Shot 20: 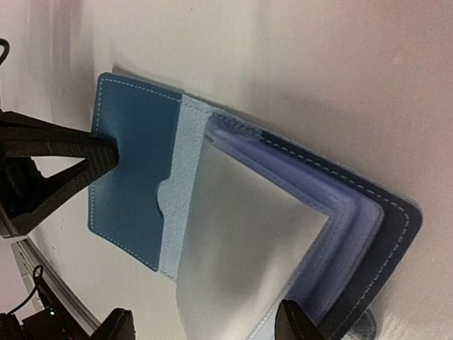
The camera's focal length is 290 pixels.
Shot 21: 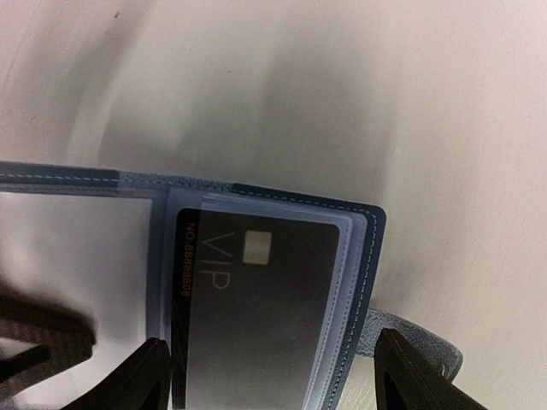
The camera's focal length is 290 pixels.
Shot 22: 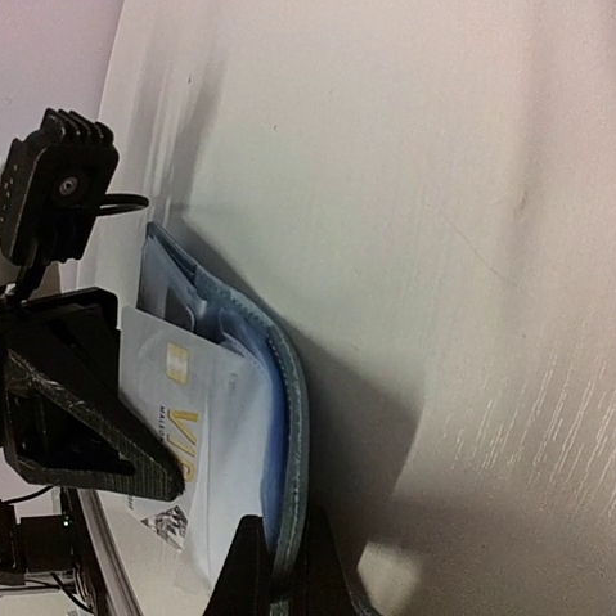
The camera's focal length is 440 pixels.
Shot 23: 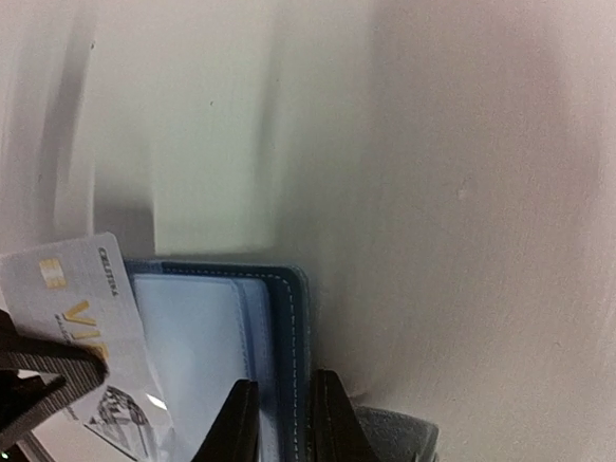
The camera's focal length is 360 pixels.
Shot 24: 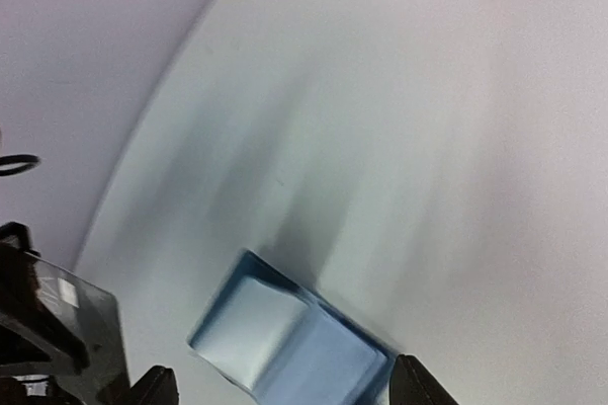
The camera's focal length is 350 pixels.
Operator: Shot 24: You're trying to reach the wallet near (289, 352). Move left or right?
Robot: Right
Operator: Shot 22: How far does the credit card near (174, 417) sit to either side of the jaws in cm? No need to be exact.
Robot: 3 centimeters to the left
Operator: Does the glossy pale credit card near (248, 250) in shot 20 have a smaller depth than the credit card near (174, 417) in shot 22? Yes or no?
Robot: Yes
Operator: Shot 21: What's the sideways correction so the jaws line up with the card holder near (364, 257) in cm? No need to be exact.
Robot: 4 centimeters to the right
